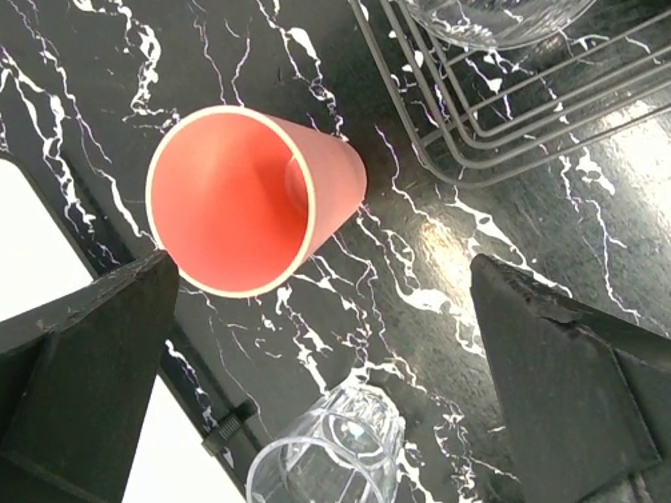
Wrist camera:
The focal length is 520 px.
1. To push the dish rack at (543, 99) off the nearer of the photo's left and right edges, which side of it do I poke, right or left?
left
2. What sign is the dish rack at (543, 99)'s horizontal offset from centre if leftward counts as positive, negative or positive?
negative
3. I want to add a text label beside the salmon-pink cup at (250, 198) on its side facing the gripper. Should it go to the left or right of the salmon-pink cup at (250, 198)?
right
